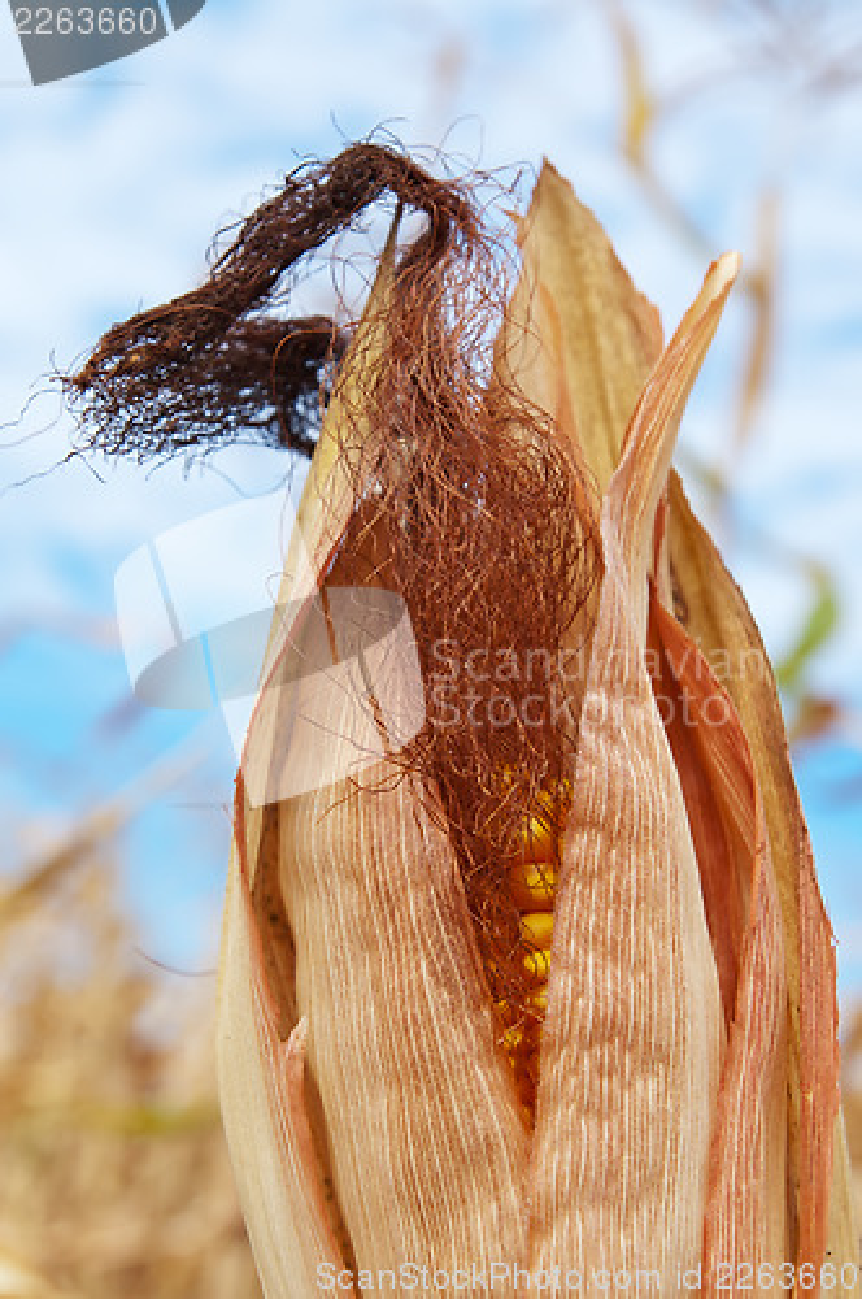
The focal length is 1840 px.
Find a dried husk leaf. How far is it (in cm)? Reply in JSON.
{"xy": [741, 959], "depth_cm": 26.1}
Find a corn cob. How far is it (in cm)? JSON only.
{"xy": [533, 933], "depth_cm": 25.6}
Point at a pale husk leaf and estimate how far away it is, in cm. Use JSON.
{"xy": [627, 913], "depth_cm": 24.9}
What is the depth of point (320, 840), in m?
0.258
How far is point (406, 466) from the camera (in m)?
0.266
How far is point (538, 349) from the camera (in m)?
0.289
